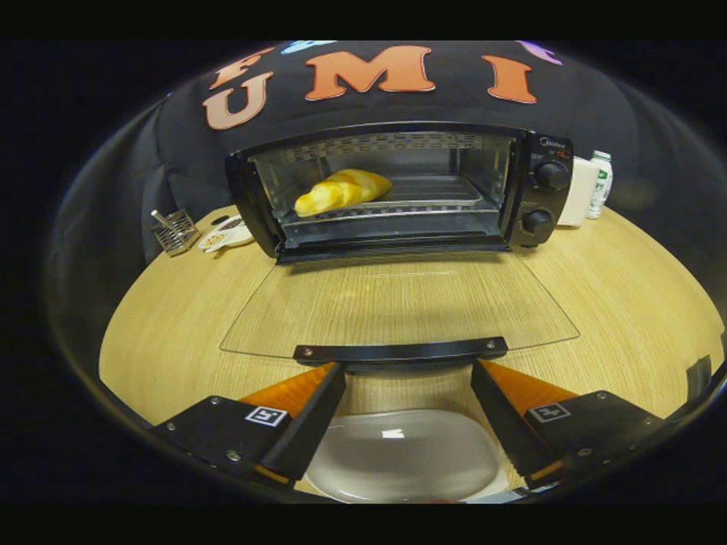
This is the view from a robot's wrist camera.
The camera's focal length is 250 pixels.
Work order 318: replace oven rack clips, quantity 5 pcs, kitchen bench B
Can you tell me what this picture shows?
A robot gripper's wide-angle view of a wooden table with an open black toaster oven holding a yellow, croissant-like item, a pale plate in front, and colourful letters on a dark backdrop.

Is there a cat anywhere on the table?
No, there's no cat.

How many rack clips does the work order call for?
It calls for 5 pcs.

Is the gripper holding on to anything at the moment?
No, its fingers are open with nothing held between them.

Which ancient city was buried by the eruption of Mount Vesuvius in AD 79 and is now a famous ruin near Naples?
It was Pompeii, which was buried along with nearby Herculaneum.

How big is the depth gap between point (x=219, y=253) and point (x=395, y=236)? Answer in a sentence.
Measured from the camera, point (x=219, y=253) sits behind point (x=395, y=236) by 129 millimetres.

